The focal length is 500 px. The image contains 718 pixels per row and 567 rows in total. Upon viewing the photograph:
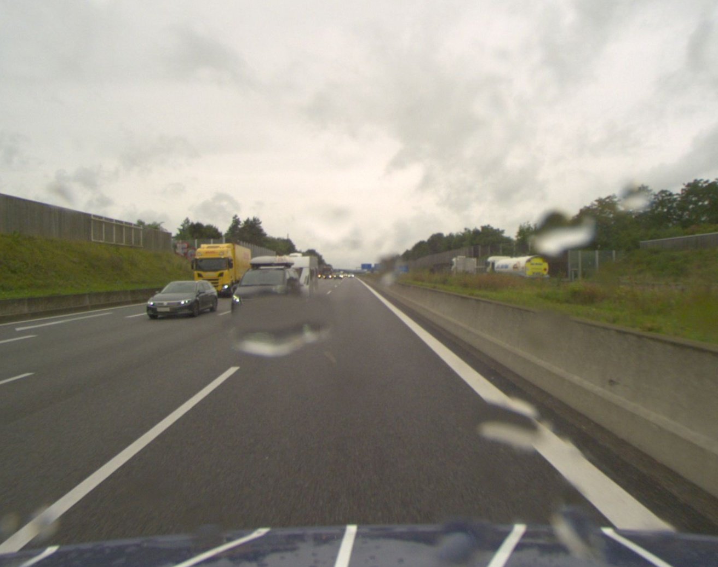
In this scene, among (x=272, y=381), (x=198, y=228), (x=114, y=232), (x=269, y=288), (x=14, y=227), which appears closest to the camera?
(x=272, y=381)

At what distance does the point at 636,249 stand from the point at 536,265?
18352mm

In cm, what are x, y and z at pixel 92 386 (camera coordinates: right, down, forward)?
(-428, 164, 795)

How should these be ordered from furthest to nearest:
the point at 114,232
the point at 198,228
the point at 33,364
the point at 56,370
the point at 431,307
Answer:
the point at 198,228
the point at 114,232
the point at 431,307
the point at 33,364
the point at 56,370

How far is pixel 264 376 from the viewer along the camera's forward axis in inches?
324

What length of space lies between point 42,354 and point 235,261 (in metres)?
26.1

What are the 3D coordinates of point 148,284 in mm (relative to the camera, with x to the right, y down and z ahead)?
(-16788, 106, 39316)

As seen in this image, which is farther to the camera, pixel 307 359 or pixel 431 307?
pixel 431 307

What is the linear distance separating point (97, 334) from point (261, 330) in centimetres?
500

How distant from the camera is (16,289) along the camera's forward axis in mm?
24921

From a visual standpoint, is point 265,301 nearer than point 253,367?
No

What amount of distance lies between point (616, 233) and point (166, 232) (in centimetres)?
5689

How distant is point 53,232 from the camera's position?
1475 inches

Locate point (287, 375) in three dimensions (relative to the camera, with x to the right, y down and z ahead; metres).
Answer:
(-1.20, 1.53, 8.30)

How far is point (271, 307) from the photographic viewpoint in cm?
1623

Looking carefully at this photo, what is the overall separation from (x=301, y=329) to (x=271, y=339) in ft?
5.70

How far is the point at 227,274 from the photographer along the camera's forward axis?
115ft

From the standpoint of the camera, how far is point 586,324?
6766 mm

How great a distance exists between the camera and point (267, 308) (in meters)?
16.2

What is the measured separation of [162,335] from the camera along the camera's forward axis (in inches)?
573

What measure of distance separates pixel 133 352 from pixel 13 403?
440cm

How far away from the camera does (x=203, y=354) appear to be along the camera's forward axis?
34.3 ft

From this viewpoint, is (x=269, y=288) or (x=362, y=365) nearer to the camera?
(x=362, y=365)
